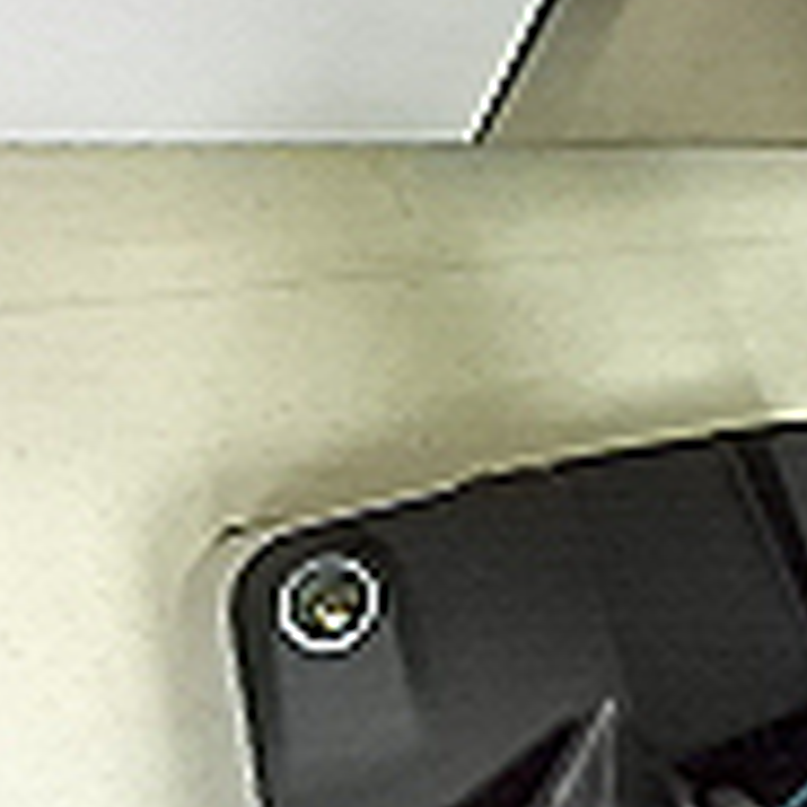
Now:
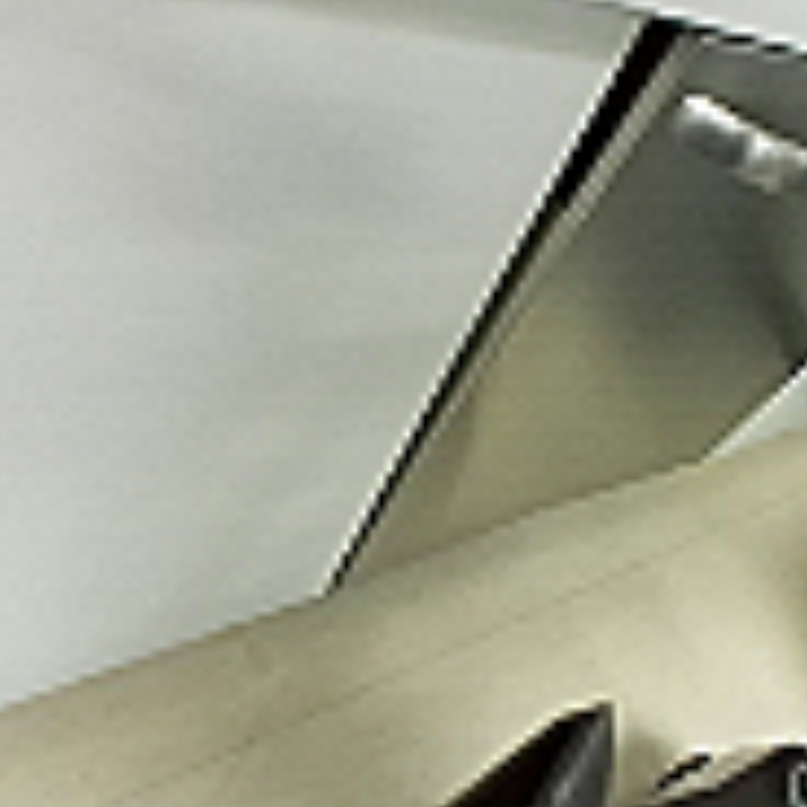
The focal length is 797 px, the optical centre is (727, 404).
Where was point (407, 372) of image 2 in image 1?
out of view
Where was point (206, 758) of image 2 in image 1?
[348, 277]
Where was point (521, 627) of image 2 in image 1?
[659, 257]
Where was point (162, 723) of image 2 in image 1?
[312, 233]
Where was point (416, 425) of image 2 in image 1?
out of view
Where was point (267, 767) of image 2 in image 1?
[402, 303]
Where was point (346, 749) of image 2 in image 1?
[475, 311]
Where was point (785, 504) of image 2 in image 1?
out of view
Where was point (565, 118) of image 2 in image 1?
out of view
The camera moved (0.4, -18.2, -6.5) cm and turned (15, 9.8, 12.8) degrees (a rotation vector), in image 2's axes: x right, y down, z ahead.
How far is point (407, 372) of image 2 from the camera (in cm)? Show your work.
Match in image 1: out of view, so can't triangulate
Depth: about 59.2 cm
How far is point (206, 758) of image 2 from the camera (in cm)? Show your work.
Match in image 1: (348, 277)
Lens distortion: small
Without the rotation = (348, 277) rotated by (-15, -9.8, -12.8) degrees = (164, 597)
Shift in y = 597 - 758 = -161 px
Pixels from centre = 597 - 404 = 193 px
Depth = (focal length * move down - pixels from centre * move ahead) / shift = (797 * (-18.2) - 193 * (-6.5)) / (-161) = (-14505.4 - (-1254.5)) / (-161) = -13250.9 / (-161) = 82.3 cm
